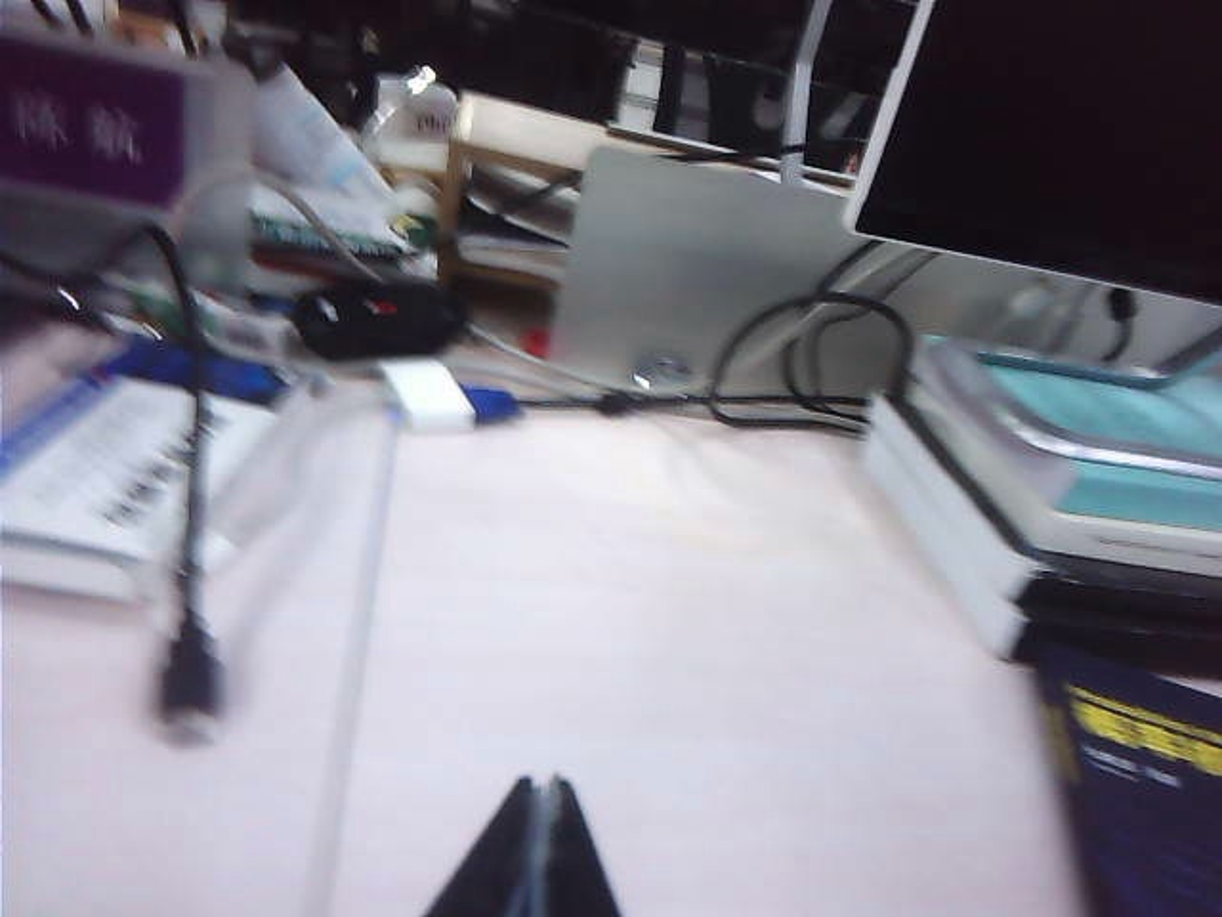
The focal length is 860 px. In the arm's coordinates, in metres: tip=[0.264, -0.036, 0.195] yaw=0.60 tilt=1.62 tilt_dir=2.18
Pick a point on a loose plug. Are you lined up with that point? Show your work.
Loose plug: at (191, 679)
Where the gripper would land if it went straight down: below the image
Offset right in the image ≈ -0.117 m
Offset up in the image ≈ 0.167 m
Image right, in the arm's axes = (cos(yaw), sin(yaw)) = (cos(0.60), sin(0.60)) = (0.825, 0.565)
Image up, in the arm's axes = (-sin(yaw), cos(yaw)) = (-0.565, 0.825)
Move = offset right × image right + offset up × image up = -0.117 × (0.825, 0.565) + 0.167 × (-0.565, 0.825) = (-0.191, 0.072) m
Target = tip + move = (0.264, -0.036) + (-0.191, 0.072) = (0.073, 0.036) m
Length of the move = √((-0.191)² + 0.072²) = 0.204 m
Lined up (within 0.02 m)? 0.204 ≥ 0.02, so no
